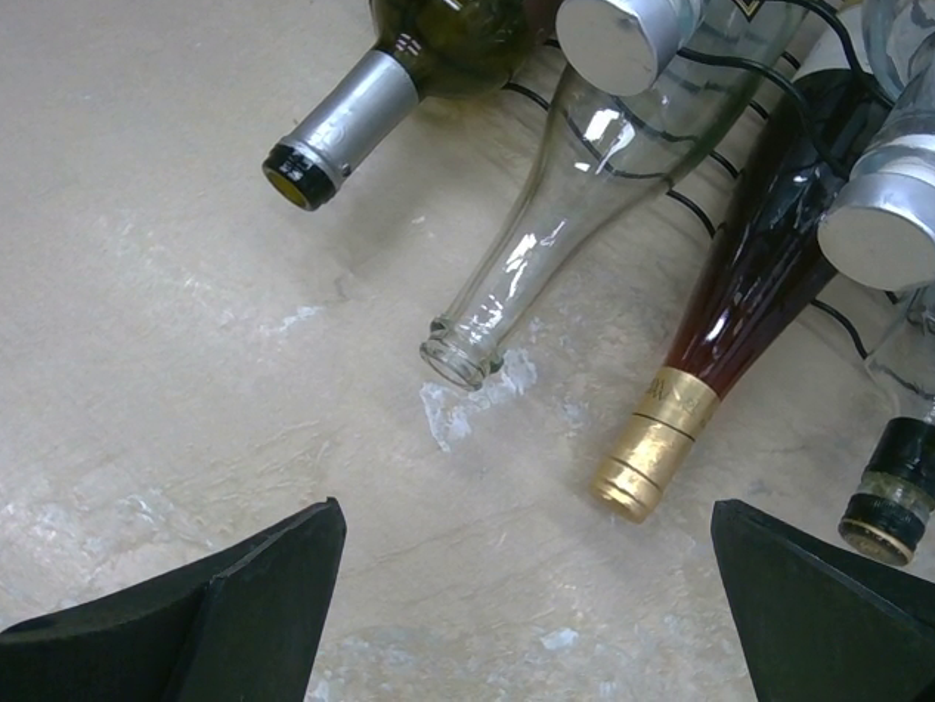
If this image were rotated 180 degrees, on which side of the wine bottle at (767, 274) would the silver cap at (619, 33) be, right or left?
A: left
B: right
B
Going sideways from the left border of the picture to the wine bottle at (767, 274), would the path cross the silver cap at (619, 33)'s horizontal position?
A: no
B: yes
B
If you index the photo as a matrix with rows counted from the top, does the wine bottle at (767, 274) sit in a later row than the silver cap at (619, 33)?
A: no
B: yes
B
